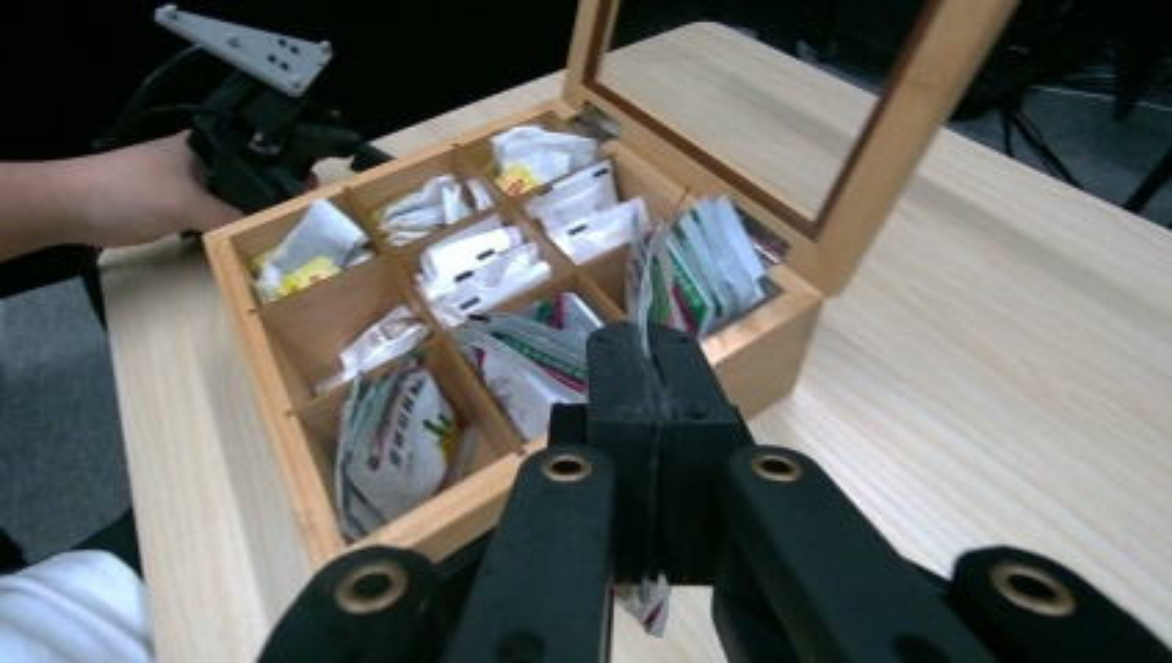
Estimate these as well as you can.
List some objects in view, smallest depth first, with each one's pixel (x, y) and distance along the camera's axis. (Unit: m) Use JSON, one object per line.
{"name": "white paper packet", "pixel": [451, 308], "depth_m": 0.287}
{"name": "wooden compartment box", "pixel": [711, 128], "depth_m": 0.495}

